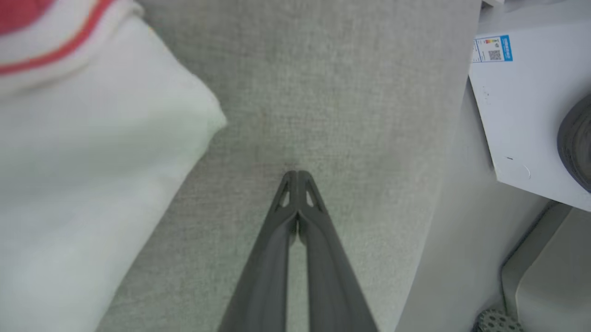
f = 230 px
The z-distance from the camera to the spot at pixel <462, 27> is 16.1 centimeters.
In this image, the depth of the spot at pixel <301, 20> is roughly 10.8 centimeters.
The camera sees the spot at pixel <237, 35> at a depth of 9.8 centimeters.
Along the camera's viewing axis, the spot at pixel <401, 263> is 19.5 centimeters out.
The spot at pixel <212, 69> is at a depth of 9.7 centimeters.
